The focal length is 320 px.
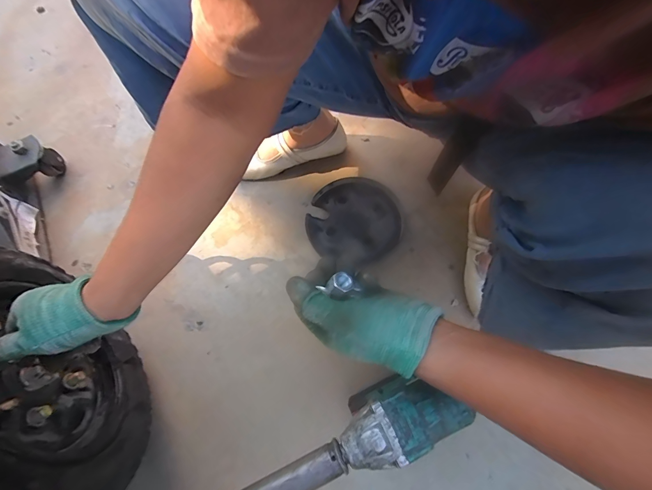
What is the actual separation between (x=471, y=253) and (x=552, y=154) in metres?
0.335

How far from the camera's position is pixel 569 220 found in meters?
0.218

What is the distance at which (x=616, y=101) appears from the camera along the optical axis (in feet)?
0.563

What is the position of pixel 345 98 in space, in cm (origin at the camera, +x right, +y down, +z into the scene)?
(2.8, -21.1, 46.8)

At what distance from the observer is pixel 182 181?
0.969 feet

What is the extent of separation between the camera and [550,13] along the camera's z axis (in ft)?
0.593

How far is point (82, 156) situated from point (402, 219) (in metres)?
0.733

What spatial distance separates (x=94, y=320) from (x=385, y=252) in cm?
44.8

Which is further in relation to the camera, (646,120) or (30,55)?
(30,55)

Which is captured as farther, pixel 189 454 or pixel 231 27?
pixel 189 454

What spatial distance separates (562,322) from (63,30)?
4.398ft

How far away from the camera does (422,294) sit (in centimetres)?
56.9

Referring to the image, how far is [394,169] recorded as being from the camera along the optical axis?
2.151 feet

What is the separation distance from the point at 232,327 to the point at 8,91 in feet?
2.880

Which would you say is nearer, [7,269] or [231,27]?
[231,27]

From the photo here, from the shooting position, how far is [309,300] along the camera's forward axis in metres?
0.262

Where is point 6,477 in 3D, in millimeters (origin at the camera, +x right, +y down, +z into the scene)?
(-260, 189, 264)

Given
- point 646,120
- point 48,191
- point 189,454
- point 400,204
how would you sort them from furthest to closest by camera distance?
point 48,191
point 400,204
point 189,454
point 646,120

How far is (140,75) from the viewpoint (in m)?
0.398

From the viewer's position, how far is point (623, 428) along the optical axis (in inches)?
7.28

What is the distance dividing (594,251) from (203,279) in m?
0.584

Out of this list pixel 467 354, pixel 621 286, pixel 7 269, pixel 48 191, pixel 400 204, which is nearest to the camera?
pixel 621 286

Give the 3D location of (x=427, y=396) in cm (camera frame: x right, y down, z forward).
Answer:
(9.3, 13.8, 29.7)
